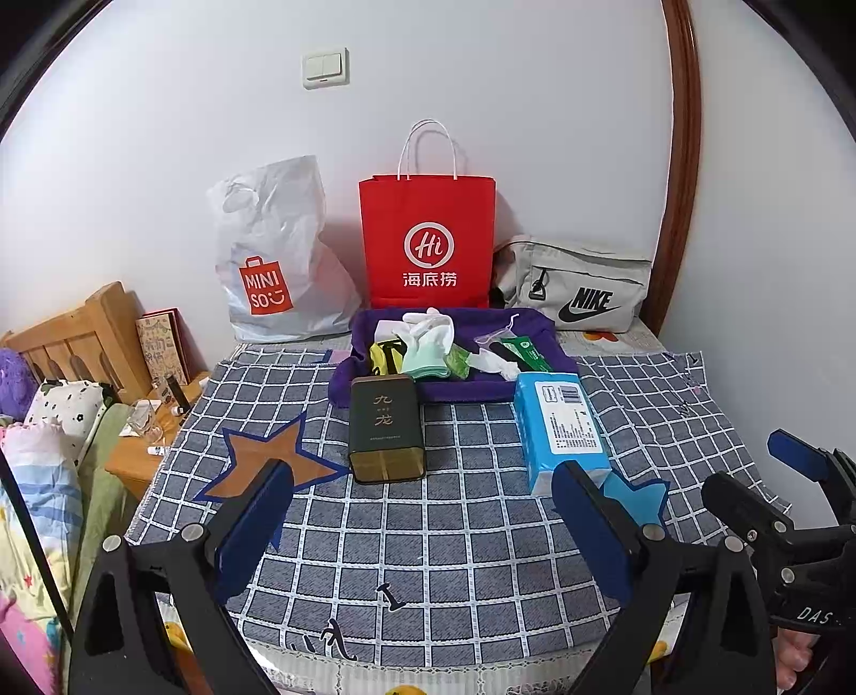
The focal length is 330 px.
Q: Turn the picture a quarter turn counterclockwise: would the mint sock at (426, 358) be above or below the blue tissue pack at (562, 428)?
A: below
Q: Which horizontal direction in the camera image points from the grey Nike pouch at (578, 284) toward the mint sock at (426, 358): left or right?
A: left
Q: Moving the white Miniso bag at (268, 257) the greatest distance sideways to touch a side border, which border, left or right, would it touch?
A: right
